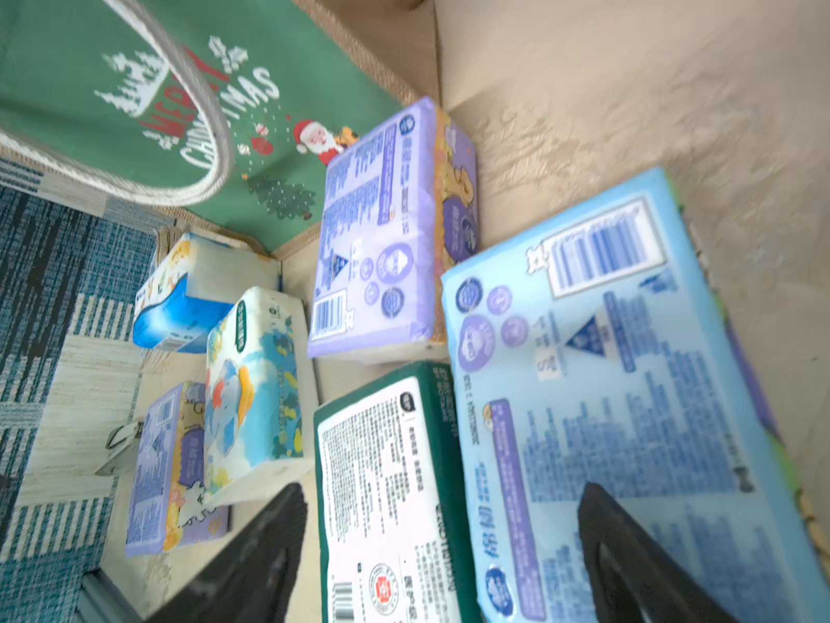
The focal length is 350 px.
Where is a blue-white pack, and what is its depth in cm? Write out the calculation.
Position in the image: (609, 390)
Edges: (468, 516), (759, 390)
Size in pixels = √((759 - 468)² + (516 - 390)²) = 317 px
Physical size ≈ 9.8 cm
Depth = focal length · physical size / size in pixels = 350 · 9.8 / 317 = 10.8 cm
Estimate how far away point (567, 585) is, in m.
0.106
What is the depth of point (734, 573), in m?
0.087
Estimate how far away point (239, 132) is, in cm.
26.7
